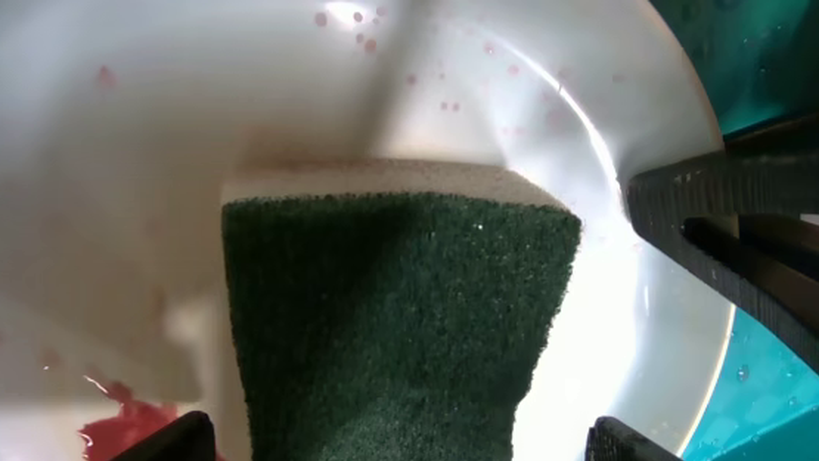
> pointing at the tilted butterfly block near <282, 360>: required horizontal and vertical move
I can't see the tilted butterfly block here.
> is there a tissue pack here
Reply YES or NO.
NO.
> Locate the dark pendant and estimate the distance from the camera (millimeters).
I can't spot any dark pendant.
